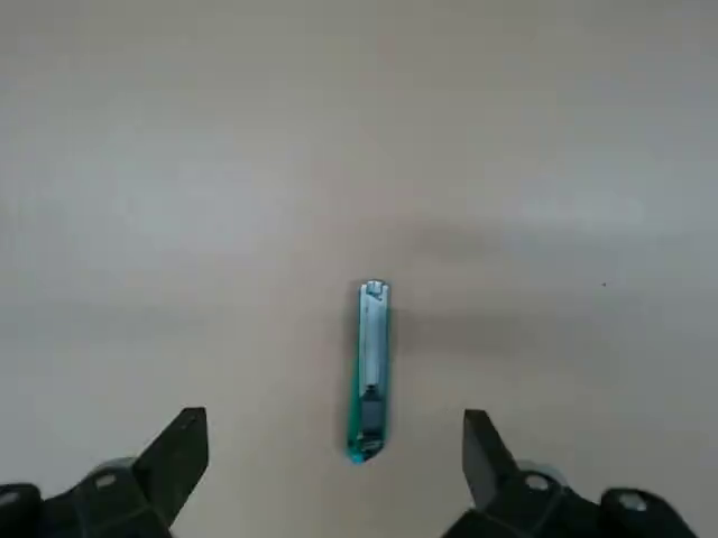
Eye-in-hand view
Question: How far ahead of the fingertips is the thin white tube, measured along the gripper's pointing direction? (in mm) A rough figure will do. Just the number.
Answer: Not in this picture

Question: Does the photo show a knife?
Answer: Yes

